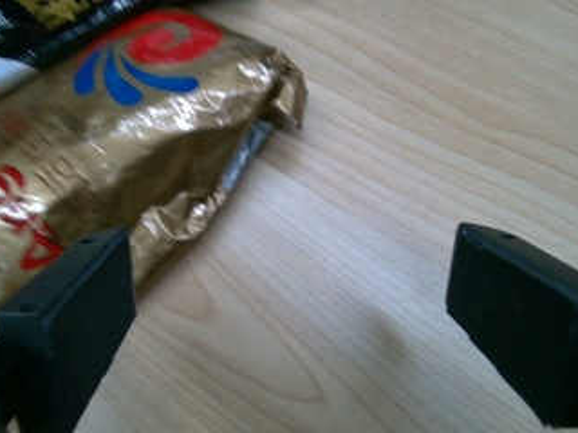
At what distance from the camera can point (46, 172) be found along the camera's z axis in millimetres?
101

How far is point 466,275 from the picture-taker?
88 mm

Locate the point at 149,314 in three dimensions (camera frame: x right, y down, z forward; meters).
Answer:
(-0.043, 0.030, 0.117)

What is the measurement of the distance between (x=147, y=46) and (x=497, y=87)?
0.142 metres

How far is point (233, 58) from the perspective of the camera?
0.422ft

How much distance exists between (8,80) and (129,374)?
10.6 centimetres

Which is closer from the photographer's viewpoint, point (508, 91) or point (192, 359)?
point (192, 359)

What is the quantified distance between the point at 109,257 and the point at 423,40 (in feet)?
0.553

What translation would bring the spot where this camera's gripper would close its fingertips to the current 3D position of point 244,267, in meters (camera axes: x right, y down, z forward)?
(-0.014, 0.010, 0.014)

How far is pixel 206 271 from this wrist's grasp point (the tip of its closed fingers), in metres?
0.031

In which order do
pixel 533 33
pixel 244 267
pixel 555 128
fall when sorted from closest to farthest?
pixel 244 267, pixel 555 128, pixel 533 33

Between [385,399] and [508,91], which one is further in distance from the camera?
[508,91]

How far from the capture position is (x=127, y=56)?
0.129 meters

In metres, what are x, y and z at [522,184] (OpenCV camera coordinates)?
(0.085, -0.012, 0.149)

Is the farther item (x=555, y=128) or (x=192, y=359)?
(x=555, y=128)

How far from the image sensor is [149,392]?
10.7 centimetres

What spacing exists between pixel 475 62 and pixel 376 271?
0.366ft

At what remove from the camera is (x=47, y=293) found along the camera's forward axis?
0.058 metres

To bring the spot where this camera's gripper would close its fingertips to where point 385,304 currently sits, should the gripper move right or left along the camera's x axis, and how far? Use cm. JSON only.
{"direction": "right", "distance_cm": 3.0}

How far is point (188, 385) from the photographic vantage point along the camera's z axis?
0.109m

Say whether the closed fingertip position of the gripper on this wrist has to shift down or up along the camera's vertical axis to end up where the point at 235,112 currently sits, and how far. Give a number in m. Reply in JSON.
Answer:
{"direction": "up", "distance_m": 0.039}

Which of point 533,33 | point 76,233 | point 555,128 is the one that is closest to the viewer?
point 76,233

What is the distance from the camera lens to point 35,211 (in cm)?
9.8

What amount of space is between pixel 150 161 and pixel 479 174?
11.7cm

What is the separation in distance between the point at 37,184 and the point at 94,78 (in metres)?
0.042

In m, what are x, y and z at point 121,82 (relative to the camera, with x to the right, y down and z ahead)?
(-0.053, -0.043, 0.120)

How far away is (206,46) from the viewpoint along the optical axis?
132 mm
